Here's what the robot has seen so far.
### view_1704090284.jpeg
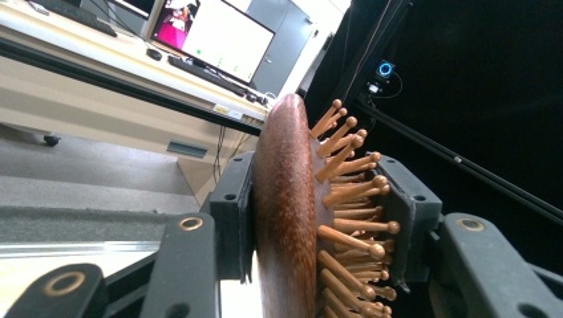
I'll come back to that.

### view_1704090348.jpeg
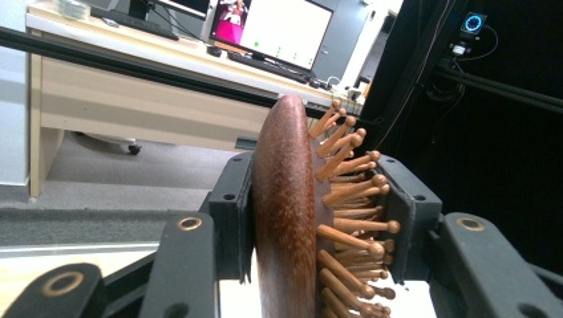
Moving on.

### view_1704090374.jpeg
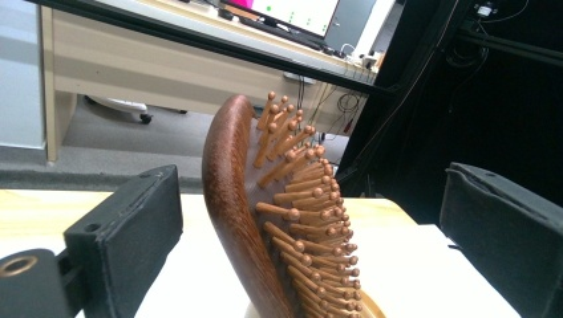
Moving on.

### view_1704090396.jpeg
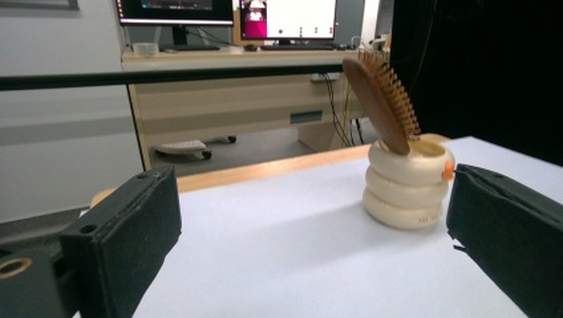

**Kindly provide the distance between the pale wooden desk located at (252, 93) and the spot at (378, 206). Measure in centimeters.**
The vector from the pale wooden desk located at (252, 93) to the spot at (378, 206) has a length of 124.6 centimetres.

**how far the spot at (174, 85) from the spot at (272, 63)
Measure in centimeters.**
In the real scene, the spot at (174, 85) and the spot at (272, 63) are separated by 50.0 centimetres, point to point.

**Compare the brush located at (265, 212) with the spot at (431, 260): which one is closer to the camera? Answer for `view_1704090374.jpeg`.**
Comparing how far the brush located at (265, 212) and the spot at (431, 260) are from the camera, the nearer is the brush located at (265, 212).

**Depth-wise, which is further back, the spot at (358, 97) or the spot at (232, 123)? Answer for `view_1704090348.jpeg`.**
Of the spot at (358, 97) and the spot at (232, 123), the one sitting further away is the spot at (358, 97).

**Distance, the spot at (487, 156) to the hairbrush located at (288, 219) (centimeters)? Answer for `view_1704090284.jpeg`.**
The vector from the spot at (487, 156) to the hairbrush located at (288, 219) has a length of 125.5 centimetres.

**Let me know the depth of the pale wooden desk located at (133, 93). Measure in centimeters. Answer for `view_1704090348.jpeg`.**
From the lens, the pale wooden desk located at (133, 93) is about 114.9 centimetres away.

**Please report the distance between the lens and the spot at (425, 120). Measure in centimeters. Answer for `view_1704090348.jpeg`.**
Looking through the camera, the spot at (425, 120) is about 135.0 centimetres away.

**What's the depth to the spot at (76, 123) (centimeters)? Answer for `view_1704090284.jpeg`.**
The spot at (76, 123) has a depth from the camera of 120.0 centimetres.

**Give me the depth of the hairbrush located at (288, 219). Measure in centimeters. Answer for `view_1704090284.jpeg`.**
The hairbrush located at (288, 219) has a depth from the camera of 7.6 centimetres.

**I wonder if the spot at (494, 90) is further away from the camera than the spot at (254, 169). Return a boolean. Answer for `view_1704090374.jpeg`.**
True

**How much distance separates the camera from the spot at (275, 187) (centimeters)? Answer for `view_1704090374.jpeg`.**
The estimated depth of the spot at (275, 187) from the camera is 8.0 centimetres.

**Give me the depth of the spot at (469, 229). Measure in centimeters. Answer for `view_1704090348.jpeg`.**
Relative to the camera, the spot at (469, 229) sits at a depth of 7.1 centimetres.

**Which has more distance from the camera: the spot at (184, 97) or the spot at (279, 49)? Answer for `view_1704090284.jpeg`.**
Of the spot at (279, 49) and the spot at (184, 97), the more distant from the viewpoint is the spot at (279, 49).

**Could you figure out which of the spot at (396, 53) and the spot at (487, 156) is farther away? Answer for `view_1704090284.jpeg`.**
When the spot at (396, 53) and the spot at (487, 156) are compared by camera distance, the farther is the spot at (396, 53).

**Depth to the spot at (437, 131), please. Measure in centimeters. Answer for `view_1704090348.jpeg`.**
Relative to the camera, the spot at (437, 131) sits at a depth of 135.2 centimetres.

